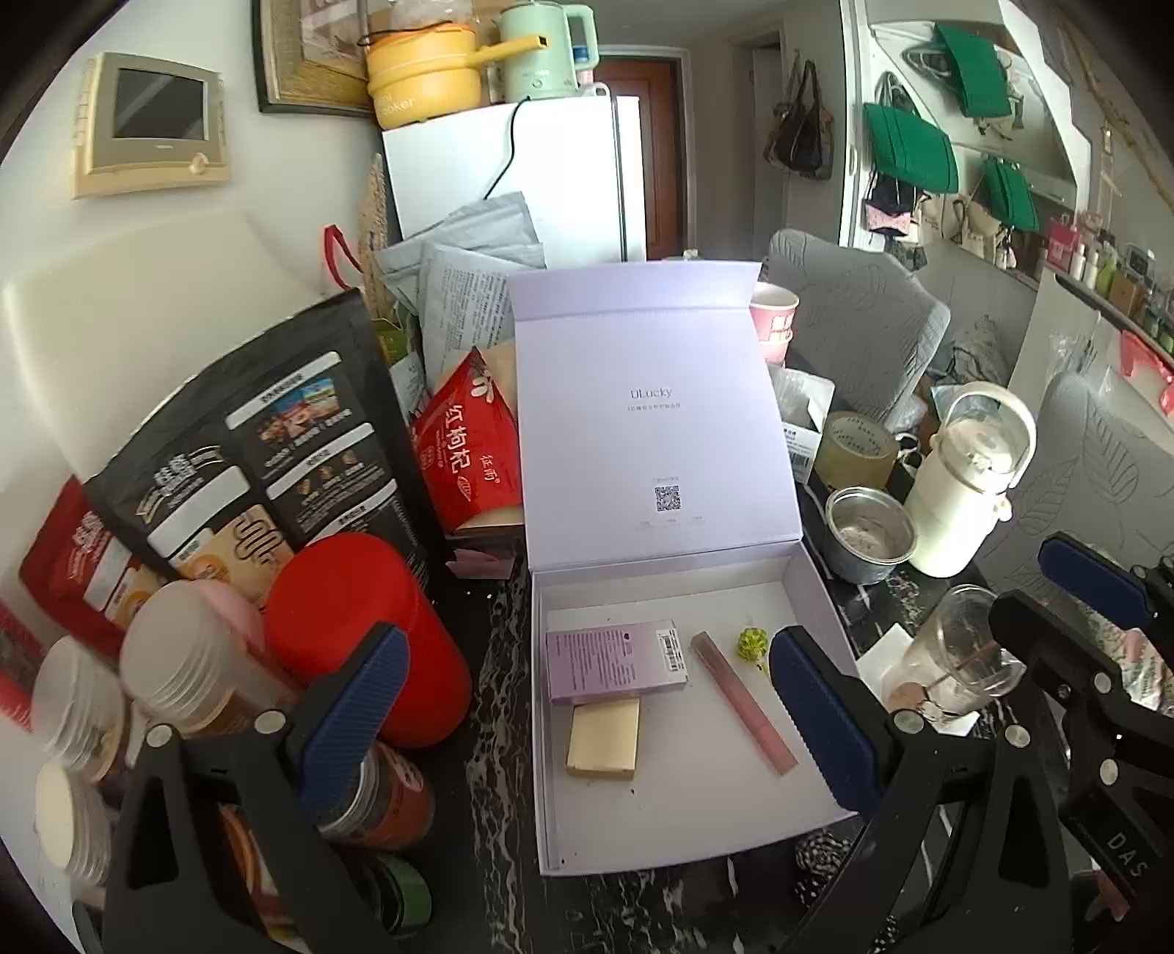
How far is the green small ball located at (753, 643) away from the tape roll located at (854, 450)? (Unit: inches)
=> 11.6
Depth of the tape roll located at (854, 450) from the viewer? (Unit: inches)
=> 18.2
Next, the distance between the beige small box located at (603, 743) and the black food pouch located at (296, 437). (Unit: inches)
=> 11.0
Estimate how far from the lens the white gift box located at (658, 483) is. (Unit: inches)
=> 13.7
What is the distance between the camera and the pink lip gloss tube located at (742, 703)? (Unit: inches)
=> 11.4
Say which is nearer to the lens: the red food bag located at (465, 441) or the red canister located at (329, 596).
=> red canister
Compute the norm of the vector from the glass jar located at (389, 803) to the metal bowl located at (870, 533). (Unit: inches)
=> 18.4
